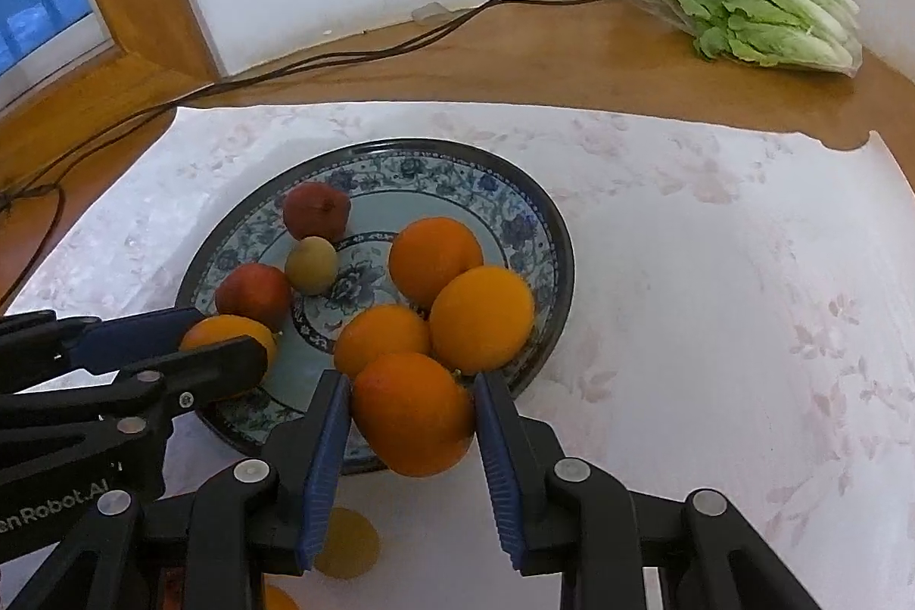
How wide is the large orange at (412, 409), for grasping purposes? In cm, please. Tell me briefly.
The physical width of the large orange at (412, 409) comes out to 3.4 cm.

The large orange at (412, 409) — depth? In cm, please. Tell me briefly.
Along the camera's viewing axis, the large orange at (412, 409) is 10.9 cm out.

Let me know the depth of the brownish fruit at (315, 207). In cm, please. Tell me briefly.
In camera coordinates, the brownish fruit at (315, 207) has a depth of 20.5 cm.

